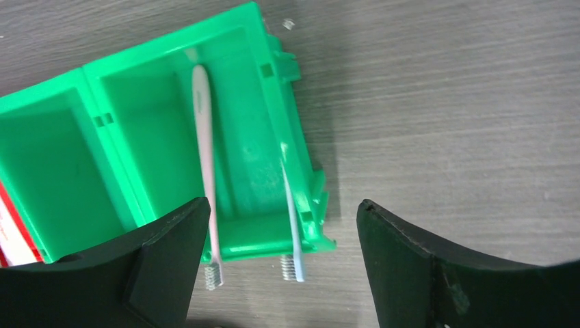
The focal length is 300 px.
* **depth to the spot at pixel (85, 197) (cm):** 28.4
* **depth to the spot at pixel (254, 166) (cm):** 26.3
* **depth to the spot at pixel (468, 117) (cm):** 21.5
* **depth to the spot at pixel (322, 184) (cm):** 23.4
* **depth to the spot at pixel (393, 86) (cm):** 21.9
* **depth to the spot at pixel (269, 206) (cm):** 27.1
